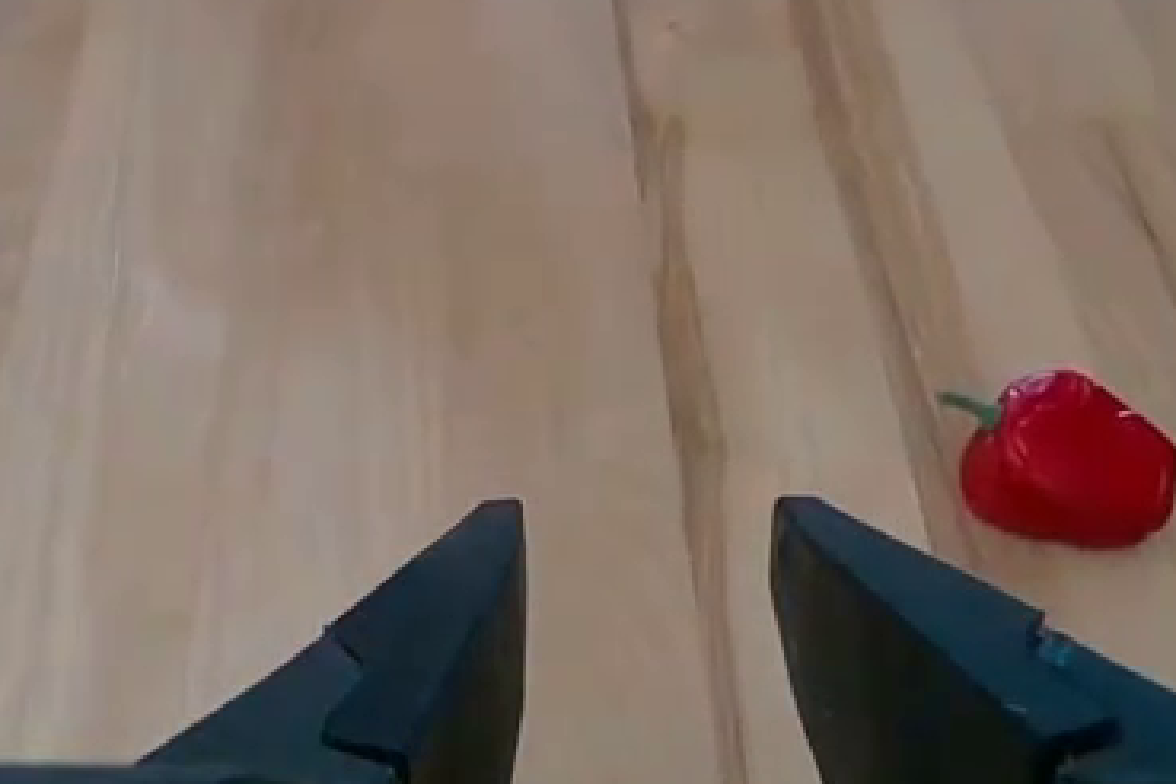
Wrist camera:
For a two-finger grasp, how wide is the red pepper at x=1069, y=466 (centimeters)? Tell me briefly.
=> About 3.7cm, judging by the image.
